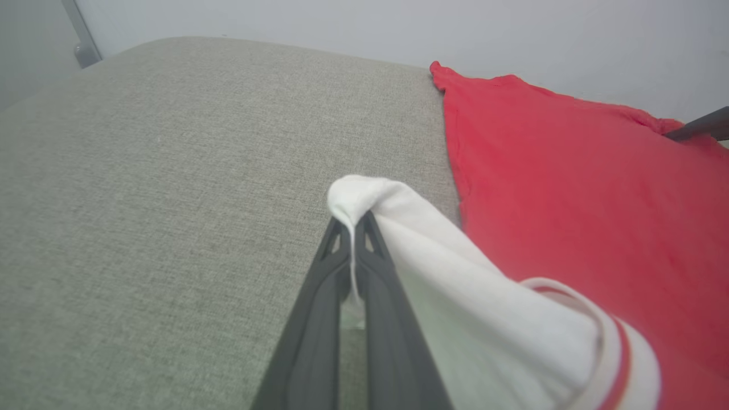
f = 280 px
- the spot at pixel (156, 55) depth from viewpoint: 305 mm
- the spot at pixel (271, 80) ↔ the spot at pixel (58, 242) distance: 206 mm
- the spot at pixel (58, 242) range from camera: 139 mm
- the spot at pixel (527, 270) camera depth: 143 mm
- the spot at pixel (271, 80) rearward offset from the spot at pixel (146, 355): 160 mm
